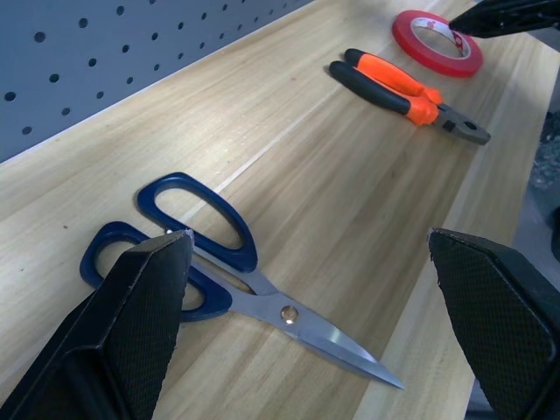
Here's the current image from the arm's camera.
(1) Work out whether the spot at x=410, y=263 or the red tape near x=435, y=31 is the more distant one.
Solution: red tape near x=435, y=31
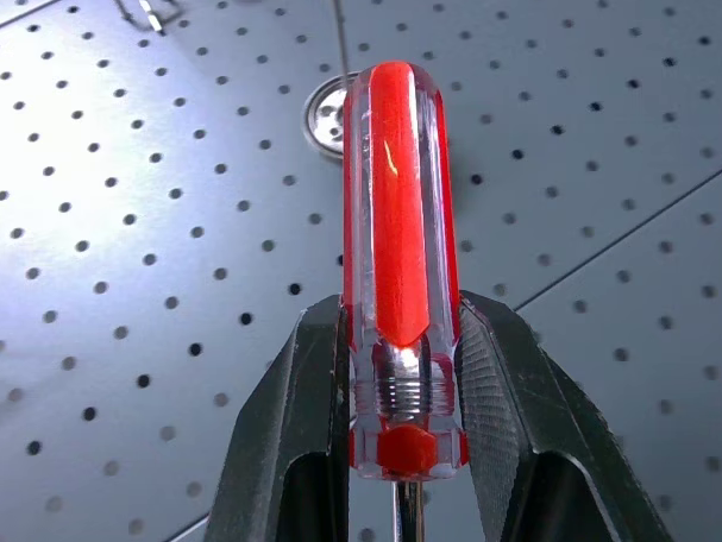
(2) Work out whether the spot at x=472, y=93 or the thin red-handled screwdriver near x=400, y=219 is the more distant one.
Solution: spot at x=472, y=93
